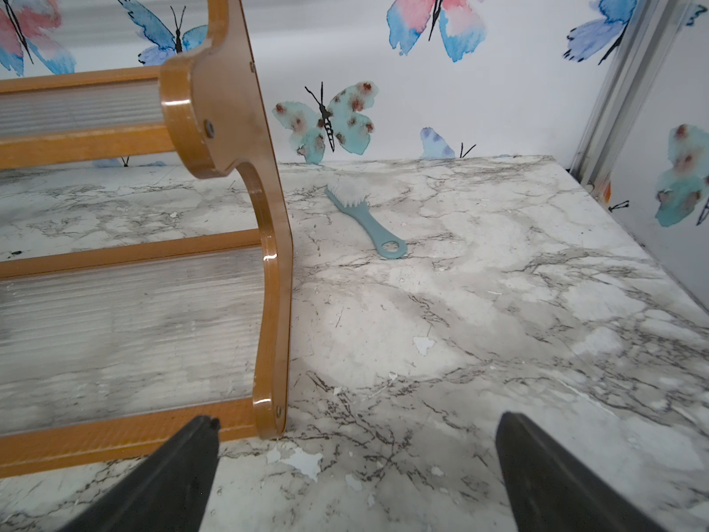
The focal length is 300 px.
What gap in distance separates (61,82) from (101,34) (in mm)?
300

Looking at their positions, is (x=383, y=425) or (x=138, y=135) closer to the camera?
(x=138, y=135)

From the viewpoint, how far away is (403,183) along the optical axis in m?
0.401

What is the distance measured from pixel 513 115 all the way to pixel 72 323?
537 millimetres

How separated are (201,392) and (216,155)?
0.508 ft

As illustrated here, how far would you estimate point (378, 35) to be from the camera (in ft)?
1.202

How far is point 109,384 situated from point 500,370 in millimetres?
271

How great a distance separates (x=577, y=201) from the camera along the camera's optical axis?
1.129ft

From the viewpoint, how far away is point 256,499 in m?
0.157

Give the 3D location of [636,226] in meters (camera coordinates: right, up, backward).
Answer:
(0.342, 0.045, -0.365)

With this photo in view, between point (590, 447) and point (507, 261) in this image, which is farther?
point (507, 261)

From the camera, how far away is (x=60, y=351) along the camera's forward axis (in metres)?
0.228

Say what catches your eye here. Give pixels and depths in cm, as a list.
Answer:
- brush (364, 216): 34.4 cm

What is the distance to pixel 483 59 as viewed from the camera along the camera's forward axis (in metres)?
0.372

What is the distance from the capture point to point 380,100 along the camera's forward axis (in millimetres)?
410

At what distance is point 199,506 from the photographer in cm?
8.6

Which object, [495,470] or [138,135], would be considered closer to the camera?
[138,135]

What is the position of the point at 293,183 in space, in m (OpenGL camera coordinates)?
(-0.086, 0.109, -0.418)
